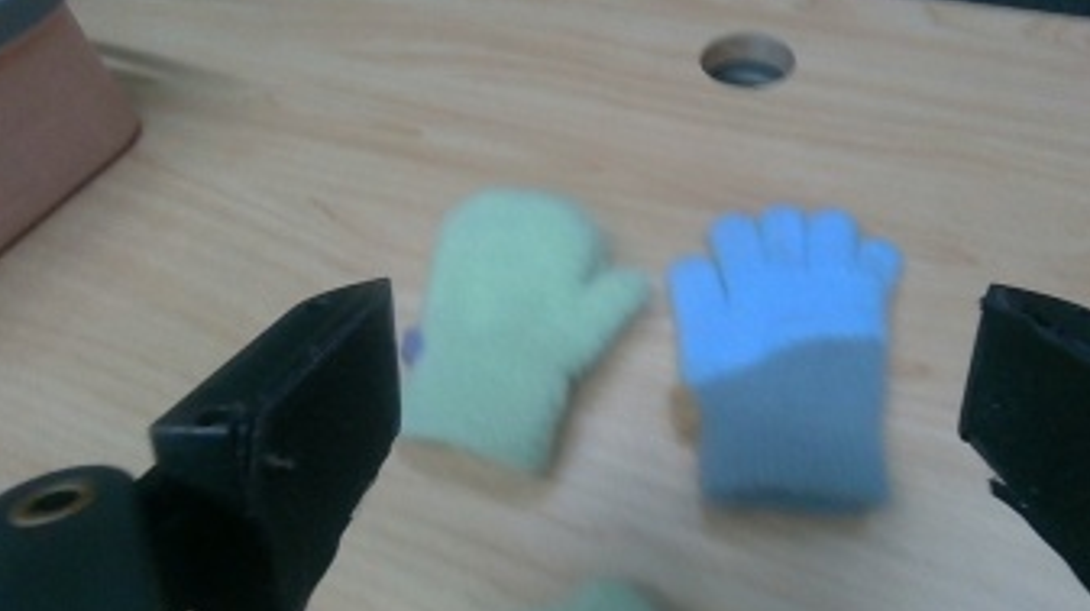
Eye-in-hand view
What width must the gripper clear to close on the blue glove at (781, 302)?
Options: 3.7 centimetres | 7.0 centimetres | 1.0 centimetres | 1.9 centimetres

7.0 centimetres

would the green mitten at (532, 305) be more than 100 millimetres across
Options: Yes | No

No

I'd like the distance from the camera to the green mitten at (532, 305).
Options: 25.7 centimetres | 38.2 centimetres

25.7 centimetres

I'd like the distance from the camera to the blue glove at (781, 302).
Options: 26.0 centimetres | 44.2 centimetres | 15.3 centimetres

26.0 centimetres

